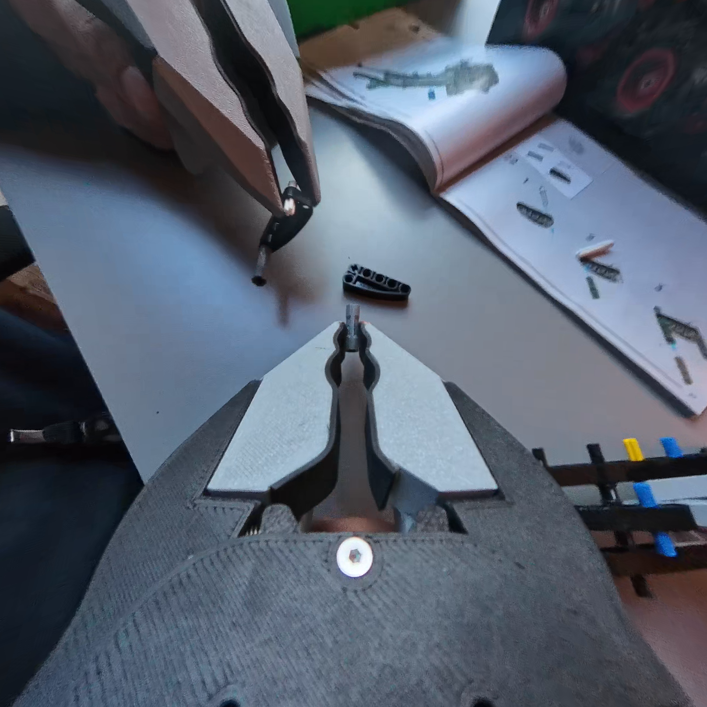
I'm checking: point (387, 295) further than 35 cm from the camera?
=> no
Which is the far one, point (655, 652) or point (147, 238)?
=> point (147, 238)
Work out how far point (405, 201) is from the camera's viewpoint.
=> 20.3 cm
